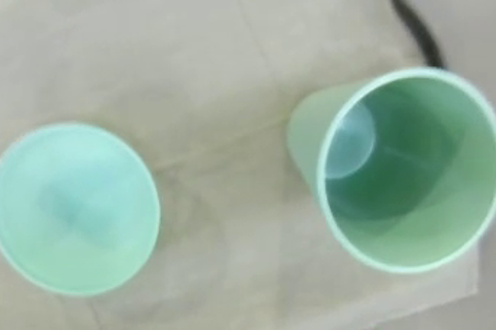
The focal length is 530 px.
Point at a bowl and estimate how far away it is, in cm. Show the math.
Location: (71, 207)
Edge pixels: (73, 123), (73, 295)
Apparent span = 295 − 123 = 172 px
True span ≈ 11.3 cm
Depth = focal length × true span ÷ apparent span = 530 × 11.3 ÷ 172 = 34.8 cm
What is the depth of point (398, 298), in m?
0.39
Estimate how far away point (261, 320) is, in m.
0.38
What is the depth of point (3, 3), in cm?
34.9
